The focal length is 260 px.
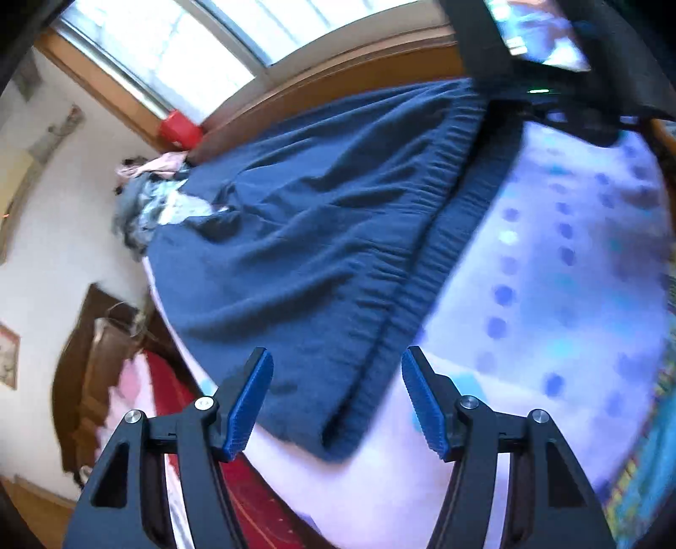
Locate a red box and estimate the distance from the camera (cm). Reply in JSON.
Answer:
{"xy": [180, 126], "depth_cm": 69.3}

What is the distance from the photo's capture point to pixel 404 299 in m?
0.149

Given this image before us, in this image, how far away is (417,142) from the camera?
19.3 cm

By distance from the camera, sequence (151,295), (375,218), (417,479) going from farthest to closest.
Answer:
1. (151,295)
2. (375,218)
3. (417,479)

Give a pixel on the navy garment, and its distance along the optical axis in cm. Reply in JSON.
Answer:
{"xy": [304, 235], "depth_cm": 21.5}

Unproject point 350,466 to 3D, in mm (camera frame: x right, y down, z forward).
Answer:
(7, 102, 120)

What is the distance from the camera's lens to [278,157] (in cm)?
33.9

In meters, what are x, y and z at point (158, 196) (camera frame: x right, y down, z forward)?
(-0.620, -0.306, 0.703)

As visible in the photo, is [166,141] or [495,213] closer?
[495,213]

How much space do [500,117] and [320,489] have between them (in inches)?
12.48

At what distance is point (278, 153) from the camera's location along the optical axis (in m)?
0.336

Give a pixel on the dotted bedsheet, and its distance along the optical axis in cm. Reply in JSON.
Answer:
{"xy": [549, 295], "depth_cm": 10.3}

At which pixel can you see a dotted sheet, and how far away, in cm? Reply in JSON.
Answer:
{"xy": [549, 261], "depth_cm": 10.9}

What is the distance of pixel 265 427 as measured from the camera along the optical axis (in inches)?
6.03

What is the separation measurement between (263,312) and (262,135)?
1.399 feet

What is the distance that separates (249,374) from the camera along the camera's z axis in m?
0.086

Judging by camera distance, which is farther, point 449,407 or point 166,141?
point 166,141

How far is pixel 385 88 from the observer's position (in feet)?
0.856

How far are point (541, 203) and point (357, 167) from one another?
16.4cm

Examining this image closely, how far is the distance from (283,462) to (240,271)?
183 millimetres

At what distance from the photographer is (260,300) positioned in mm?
203
